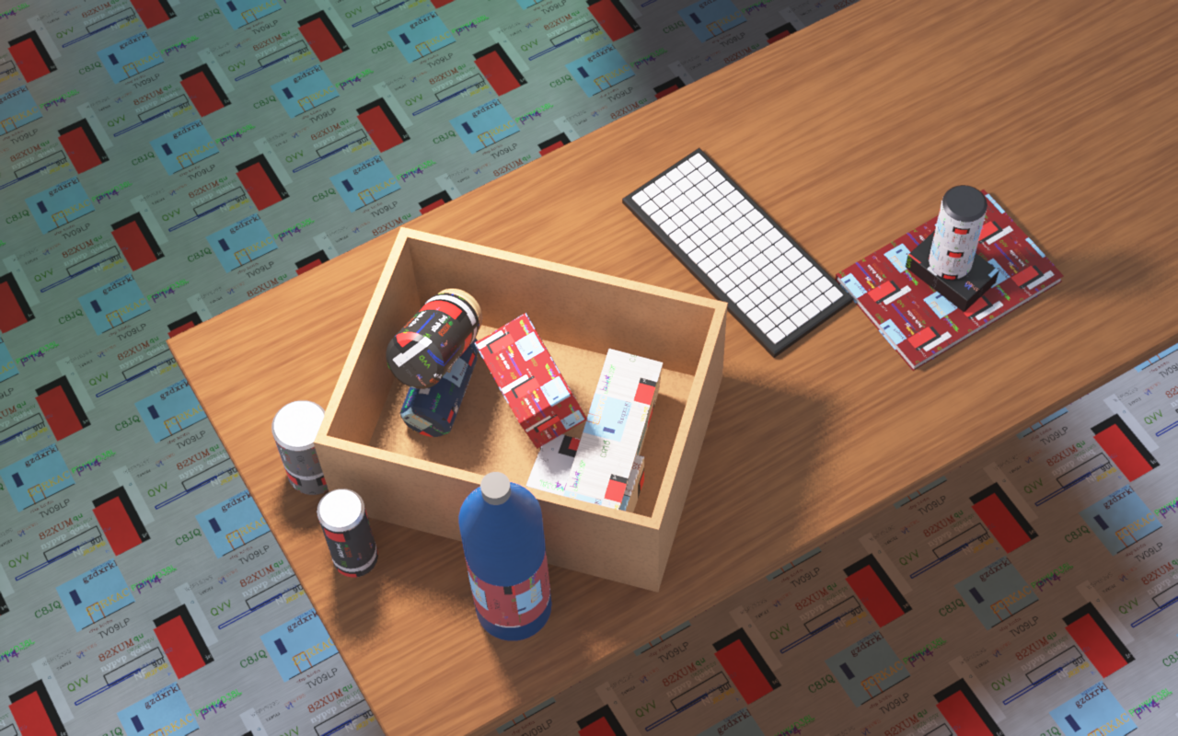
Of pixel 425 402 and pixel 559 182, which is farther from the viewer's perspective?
pixel 559 182

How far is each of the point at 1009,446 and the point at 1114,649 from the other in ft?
1.227

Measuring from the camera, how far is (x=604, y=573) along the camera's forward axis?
2.246 meters

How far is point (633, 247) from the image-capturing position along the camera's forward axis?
2.487 m

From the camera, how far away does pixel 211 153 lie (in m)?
3.487

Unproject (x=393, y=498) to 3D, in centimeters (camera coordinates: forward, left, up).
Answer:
(223.5, 22.5, -15.0)

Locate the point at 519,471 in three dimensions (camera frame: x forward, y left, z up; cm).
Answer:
(232.7, 8.3, -12.4)

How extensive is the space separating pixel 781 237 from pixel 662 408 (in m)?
0.286

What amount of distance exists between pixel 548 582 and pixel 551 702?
812 mm

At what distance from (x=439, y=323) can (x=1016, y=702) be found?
1.208 metres

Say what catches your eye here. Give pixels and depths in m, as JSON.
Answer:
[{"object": "jar", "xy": [434, 339], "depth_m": 2.212}, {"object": "can", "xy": [957, 232], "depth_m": 2.307}]

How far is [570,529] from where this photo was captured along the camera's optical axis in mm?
2167

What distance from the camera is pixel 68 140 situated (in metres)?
3.511

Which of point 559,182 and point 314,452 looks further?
point 559,182

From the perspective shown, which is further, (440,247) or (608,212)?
(608,212)

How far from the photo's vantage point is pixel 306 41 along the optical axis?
361.1 centimetres

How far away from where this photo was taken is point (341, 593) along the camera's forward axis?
7.404 ft

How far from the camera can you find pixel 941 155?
100.29 inches
